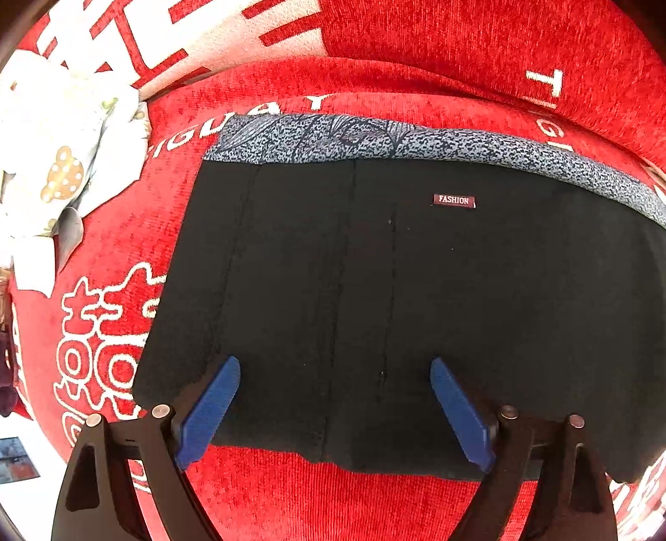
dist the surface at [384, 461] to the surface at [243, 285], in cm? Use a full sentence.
Taking depth into account, the surface at [384, 461] and the surface at [243, 285] are 11.1 centimeters apart.
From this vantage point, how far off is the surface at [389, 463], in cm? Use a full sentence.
From where the picture was taken, the surface at [389, 463] is about 9.3 centimeters away.
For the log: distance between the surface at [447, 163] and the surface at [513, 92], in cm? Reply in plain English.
Straight-line distance, the surface at [447, 163] to the surface at [513, 92]: 12.5 centimeters.
